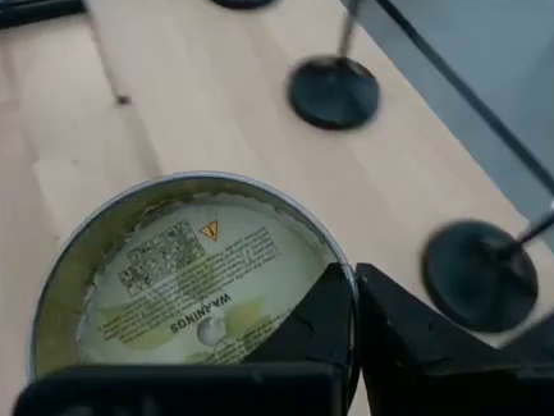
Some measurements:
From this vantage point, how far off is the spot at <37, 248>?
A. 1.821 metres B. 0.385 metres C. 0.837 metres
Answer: B
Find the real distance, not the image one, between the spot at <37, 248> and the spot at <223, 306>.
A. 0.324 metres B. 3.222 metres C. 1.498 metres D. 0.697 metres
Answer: A
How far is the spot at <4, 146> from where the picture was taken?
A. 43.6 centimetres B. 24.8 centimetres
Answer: A
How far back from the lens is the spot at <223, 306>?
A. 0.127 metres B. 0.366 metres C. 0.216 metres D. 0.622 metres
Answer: A
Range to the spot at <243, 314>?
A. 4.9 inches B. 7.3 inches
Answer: A
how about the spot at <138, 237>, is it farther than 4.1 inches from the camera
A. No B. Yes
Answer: B
